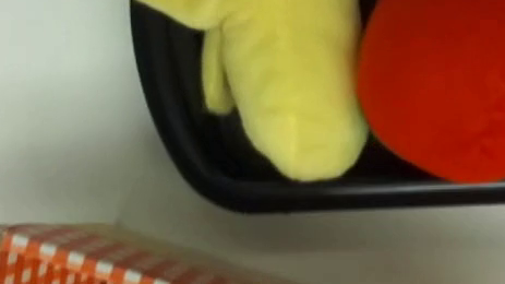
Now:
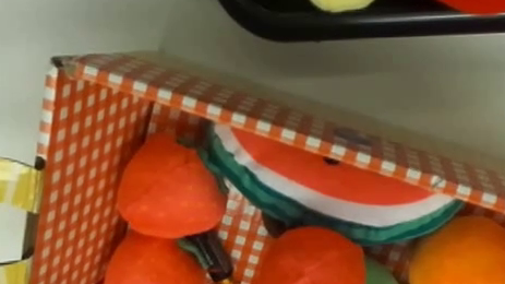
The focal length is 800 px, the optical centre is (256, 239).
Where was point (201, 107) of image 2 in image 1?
[146, 283]
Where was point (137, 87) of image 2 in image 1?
[72, 260]
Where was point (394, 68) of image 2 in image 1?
[374, 244]
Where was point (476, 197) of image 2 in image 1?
out of view
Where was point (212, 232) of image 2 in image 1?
out of view
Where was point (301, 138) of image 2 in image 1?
out of view
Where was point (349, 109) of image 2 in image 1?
out of view
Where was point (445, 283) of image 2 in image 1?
out of view
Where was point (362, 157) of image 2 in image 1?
out of view
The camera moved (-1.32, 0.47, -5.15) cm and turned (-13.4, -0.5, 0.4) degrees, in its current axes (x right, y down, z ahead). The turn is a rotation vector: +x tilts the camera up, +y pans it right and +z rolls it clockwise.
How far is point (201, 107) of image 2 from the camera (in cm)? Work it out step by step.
Same point in image 1: (146, 283)
Lens distortion: small
Corrected for the turn = (146, 283) rotated by (13.4, 0.5, -0.4) degrees = (151, 95)
Shift in x = 151 - 201 = -50 px
Pixels from centre = 151 - 256 = -105 px
Depth = (focal length * move right - pixels from centre * move ahead) / shift = (800 * (-1.32) - (-105) * (-5.15)) / (-50) = (-1056 - 540.75) / (-50) = -1596.75 / (-50) = 31.9 cm
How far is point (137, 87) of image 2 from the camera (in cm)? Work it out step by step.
Same point in image 1: (72, 260)
Lens distortion: small
Corrected for the turn = (72, 260) rotated by (13.4, 0.5, -0.4) degrees = (75, 72)
Shift in x = 75 - 137 = -62 px
Pixels from centre = 75 - 256 = -181 px
Depth = (focal length * move right - pixels from centre * move ahead) / shift = (800 * (-1.32) - (-181) * (-5.15)) / (-62) = (-1056 - 932.15) / (-62) = -1988.15 / (-62) = 32.1 cm
